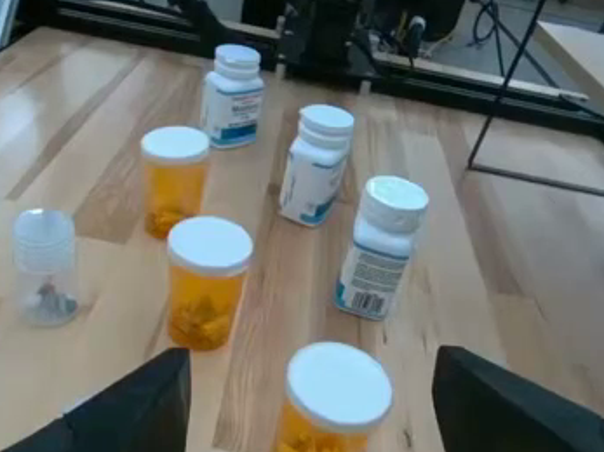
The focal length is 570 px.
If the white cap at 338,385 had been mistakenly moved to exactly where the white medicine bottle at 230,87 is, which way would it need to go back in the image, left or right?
Right
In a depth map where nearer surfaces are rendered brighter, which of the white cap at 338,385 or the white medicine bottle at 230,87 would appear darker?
The white medicine bottle
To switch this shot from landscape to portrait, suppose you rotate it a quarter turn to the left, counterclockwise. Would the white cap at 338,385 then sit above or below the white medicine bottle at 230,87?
Above
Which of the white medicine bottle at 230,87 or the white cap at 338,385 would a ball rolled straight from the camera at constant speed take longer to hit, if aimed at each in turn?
The white medicine bottle
